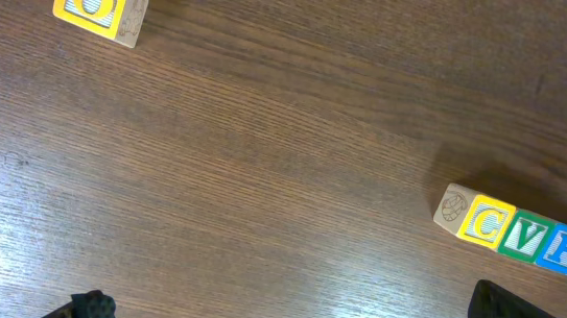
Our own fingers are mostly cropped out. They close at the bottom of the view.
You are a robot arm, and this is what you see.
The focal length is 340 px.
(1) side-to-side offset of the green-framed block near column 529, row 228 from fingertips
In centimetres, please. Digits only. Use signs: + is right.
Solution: +15.6
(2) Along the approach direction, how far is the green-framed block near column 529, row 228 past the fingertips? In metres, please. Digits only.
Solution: 0.107
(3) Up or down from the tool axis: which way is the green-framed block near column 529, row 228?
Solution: down
